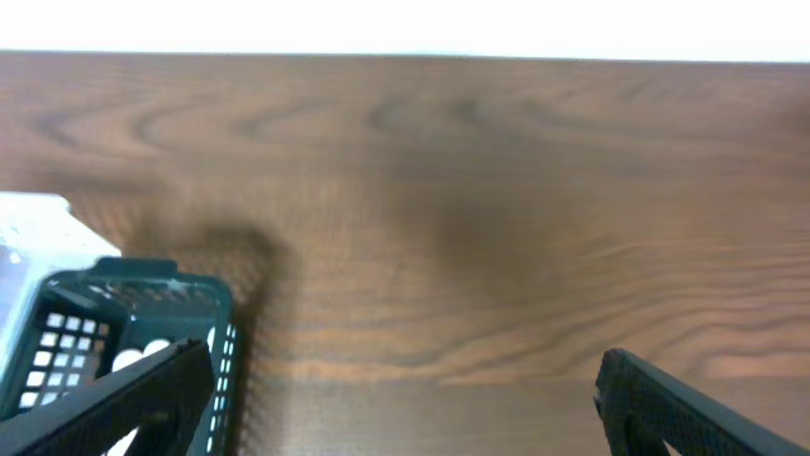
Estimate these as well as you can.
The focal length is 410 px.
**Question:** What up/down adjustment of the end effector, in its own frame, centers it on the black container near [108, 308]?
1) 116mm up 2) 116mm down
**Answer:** 2

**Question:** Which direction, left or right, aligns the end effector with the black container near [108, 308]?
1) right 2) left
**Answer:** 2

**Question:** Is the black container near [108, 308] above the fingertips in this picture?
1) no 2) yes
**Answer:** 2

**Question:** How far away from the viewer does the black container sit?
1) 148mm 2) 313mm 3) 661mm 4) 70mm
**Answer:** 2

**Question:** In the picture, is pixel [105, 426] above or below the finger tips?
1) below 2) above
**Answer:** 1

